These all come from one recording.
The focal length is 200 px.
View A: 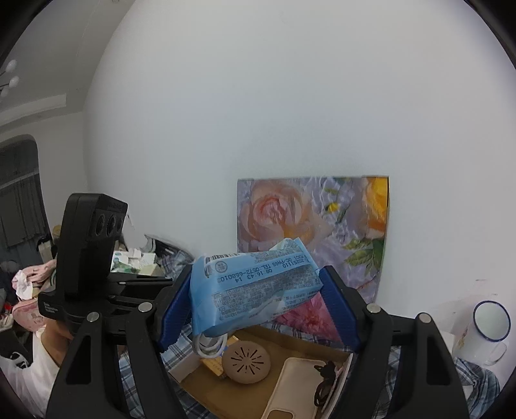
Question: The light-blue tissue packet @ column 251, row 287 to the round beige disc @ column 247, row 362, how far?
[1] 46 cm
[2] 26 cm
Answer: 2

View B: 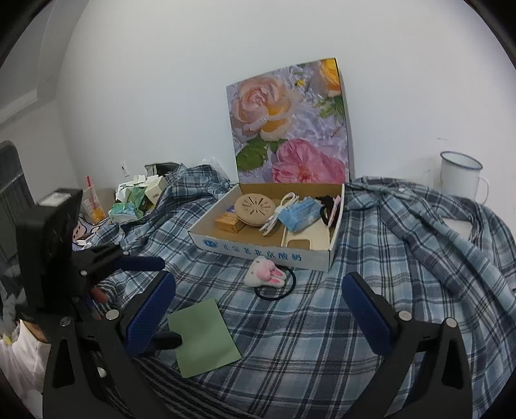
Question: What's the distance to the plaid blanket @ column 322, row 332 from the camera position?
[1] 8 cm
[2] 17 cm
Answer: 2

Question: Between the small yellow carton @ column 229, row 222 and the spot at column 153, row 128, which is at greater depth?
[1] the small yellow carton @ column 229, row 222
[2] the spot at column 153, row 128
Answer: 2

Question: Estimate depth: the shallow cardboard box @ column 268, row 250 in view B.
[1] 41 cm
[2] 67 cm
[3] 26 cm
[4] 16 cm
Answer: 3

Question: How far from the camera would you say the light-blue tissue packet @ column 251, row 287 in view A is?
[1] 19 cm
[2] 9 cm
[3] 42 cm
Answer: 2

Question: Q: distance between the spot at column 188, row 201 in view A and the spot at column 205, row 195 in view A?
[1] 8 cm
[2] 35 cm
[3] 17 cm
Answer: 1

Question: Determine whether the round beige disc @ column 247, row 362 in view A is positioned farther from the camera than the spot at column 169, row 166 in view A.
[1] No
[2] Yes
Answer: 1

